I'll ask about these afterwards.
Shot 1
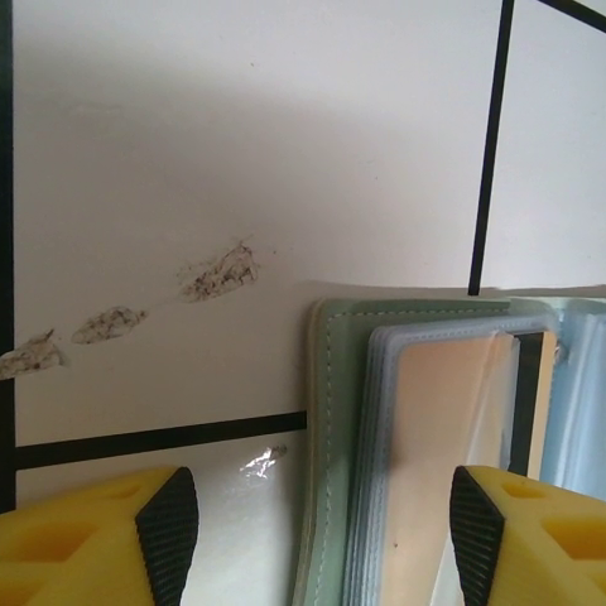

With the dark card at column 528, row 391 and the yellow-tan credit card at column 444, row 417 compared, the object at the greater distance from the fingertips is the dark card.
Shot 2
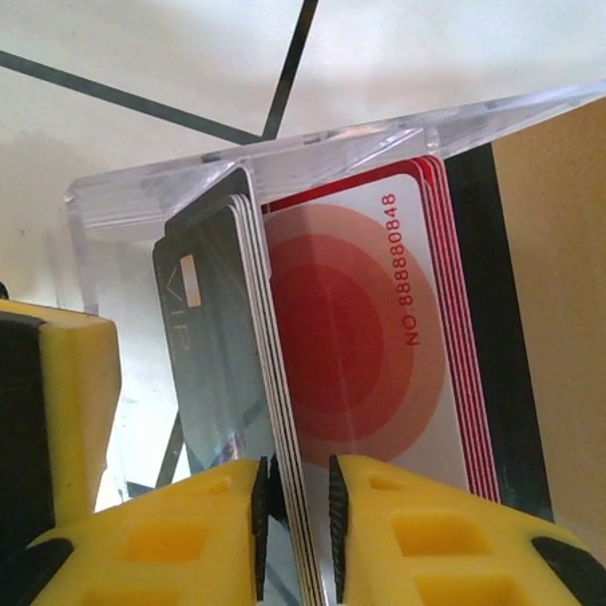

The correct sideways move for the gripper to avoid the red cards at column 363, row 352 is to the left.
